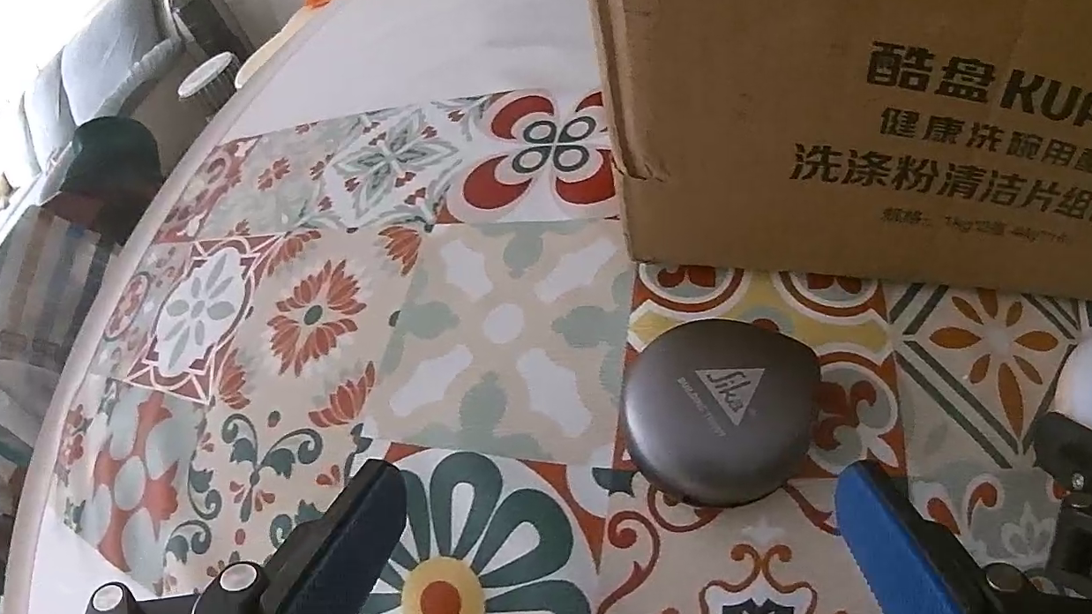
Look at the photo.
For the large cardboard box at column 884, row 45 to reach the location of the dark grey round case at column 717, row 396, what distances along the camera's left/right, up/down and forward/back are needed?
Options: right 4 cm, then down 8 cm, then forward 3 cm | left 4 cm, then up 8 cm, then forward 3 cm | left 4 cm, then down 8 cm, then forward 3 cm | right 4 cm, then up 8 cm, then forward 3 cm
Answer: left 4 cm, then down 8 cm, then forward 3 cm
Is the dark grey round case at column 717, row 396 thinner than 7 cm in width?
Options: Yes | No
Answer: Yes
